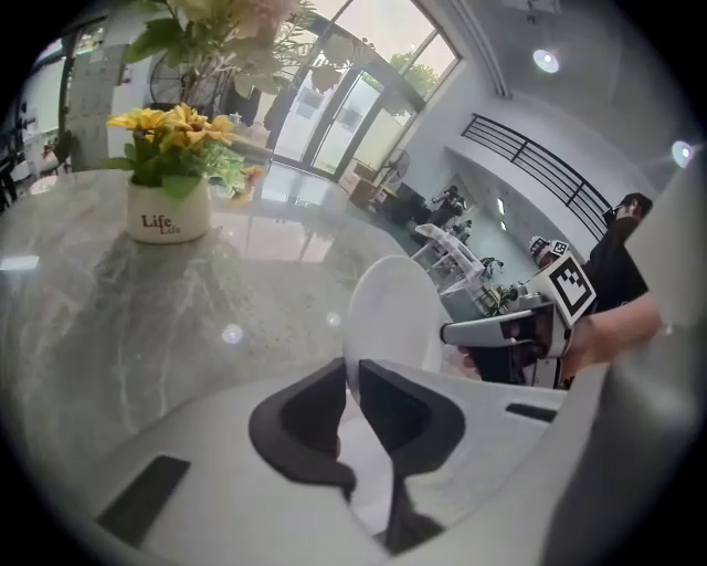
### what is distance of pixel (293, 160) to the camera
A) 5 feet
B) 33 feet
C) 9 feet
D) 18 feet
C

### In the actual world, pixel (293, 160) is how far from pixel (495, 220)?
A) 37 feet
B) 9 feet
C) 18 feet
D) 76 feet
C

### How far away from the viewer does pixel (362, 168) sit?
A) 19 feet
B) 35 feet
C) 6 feet
D) 11 feet
D

### Work out how far pixel (235, 148) is from the camera's viewpoint.
A) 25 feet
B) 16 feet
C) 10 feet
D) 7 feet
D

### distance from camera to pixel (495, 220)?
A) 12 feet
B) 22 feet
A

### Checking: how far is pixel (478, 164) from my camera right now?
A) 5 feet
B) 10 feet
B

### What is the Euclidean distance between pixel (264, 242) and pixel (478, 164)?
A) 16 feet
B) 7 feet
A

### Say which is more distant from the camera: pixel (338, 337) or pixel (264, 242).
A) pixel (264, 242)
B) pixel (338, 337)
A

